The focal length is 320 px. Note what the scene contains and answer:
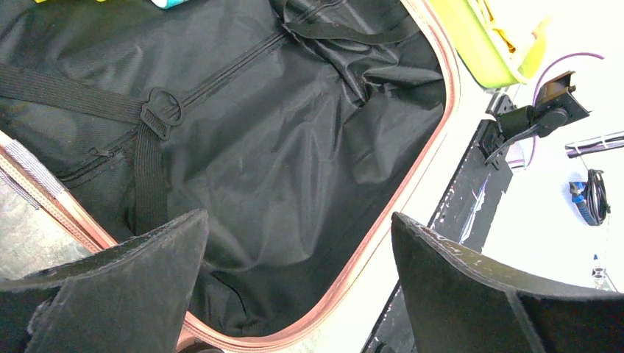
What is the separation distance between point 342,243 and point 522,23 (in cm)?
61.6

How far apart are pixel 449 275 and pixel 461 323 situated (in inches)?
0.48

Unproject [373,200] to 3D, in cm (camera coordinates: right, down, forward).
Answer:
(6.2, 2.2, 31.6)

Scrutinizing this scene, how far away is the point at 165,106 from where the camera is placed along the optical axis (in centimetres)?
29.1

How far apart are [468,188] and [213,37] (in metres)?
0.469

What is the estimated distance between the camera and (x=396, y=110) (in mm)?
382

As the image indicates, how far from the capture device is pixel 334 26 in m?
0.388

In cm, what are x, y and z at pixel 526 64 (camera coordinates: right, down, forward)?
(44.6, -23.7, 65.0)

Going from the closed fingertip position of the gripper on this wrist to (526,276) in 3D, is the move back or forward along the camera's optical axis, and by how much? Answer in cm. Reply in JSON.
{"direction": "back", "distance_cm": 7.3}

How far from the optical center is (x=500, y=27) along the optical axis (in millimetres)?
556

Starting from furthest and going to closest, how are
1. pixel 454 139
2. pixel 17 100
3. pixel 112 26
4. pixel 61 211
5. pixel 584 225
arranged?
pixel 584 225 > pixel 454 139 > pixel 112 26 > pixel 17 100 > pixel 61 211

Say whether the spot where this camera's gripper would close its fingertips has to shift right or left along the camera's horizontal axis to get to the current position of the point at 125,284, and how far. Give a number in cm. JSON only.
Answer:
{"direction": "left", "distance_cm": 4.3}

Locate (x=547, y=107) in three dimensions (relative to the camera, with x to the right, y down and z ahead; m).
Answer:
(0.416, -0.126, 0.553)

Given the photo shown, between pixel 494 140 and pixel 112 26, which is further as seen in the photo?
pixel 494 140

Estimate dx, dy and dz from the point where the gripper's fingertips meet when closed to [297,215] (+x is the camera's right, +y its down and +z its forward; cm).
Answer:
(-0.8, 2.1, 17.9)

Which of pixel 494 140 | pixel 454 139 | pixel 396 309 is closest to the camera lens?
pixel 396 309

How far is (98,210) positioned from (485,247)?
559 millimetres

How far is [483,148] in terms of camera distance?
60.2cm

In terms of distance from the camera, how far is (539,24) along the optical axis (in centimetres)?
66.5

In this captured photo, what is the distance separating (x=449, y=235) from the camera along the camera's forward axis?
49.6cm

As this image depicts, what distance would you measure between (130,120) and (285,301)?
20.0 centimetres

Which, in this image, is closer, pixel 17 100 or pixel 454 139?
pixel 17 100

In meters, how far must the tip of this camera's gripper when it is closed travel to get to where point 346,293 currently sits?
0.120

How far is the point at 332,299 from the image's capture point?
235 millimetres

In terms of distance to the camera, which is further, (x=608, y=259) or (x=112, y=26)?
(x=608, y=259)

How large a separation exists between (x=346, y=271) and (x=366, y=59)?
0.899ft

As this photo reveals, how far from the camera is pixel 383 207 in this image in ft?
0.965
